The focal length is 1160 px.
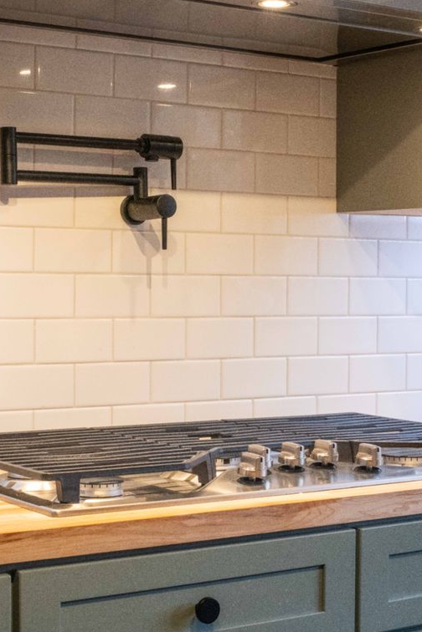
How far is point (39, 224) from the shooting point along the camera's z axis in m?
2.36

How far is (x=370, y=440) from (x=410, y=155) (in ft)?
2.31

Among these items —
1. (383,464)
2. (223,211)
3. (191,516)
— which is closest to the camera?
(191,516)

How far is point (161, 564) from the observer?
1686mm

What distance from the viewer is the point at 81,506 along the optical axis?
5.48 feet

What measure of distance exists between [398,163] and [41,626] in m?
1.43

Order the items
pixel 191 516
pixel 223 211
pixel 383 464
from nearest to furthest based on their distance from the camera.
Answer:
1. pixel 191 516
2. pixel 383 464
3. pixel 223 211

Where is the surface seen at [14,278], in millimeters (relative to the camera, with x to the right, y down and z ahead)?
(-398, -75, 2341)

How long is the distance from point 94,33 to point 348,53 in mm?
598

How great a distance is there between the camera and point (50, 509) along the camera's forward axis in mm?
1651

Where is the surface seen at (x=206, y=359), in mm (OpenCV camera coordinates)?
(-10, 98, 2575)

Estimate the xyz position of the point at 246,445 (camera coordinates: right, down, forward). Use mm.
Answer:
(63, 232, 2061)

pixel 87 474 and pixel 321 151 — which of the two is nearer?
pixel 87 474

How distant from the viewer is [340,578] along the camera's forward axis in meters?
1.87

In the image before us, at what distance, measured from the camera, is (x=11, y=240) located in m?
2.33

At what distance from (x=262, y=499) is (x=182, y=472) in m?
0.26

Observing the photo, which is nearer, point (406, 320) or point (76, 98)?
point (76, 98)

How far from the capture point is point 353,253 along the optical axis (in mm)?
2774

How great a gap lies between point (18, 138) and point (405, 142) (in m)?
0.87

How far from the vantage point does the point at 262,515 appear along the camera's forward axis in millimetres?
1777

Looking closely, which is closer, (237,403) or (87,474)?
(87,474)

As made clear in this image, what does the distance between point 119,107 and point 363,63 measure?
62cm

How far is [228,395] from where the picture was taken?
2604 mm
